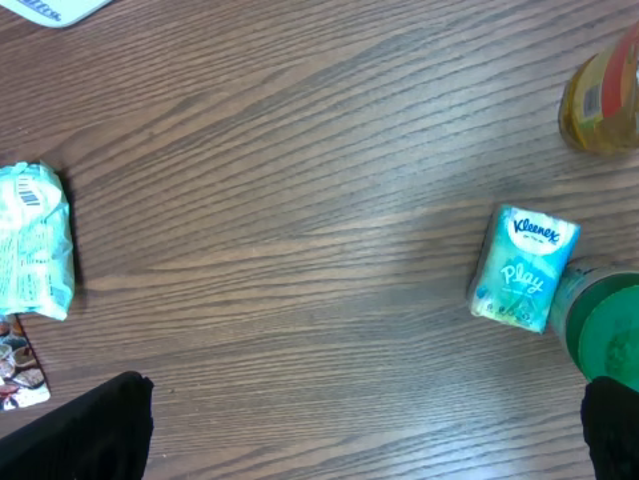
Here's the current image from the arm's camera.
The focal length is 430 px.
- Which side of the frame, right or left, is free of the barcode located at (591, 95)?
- left
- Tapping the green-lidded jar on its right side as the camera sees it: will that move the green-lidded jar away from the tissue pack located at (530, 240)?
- no
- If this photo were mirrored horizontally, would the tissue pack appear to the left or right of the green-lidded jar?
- right
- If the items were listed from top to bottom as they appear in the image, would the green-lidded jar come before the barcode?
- no
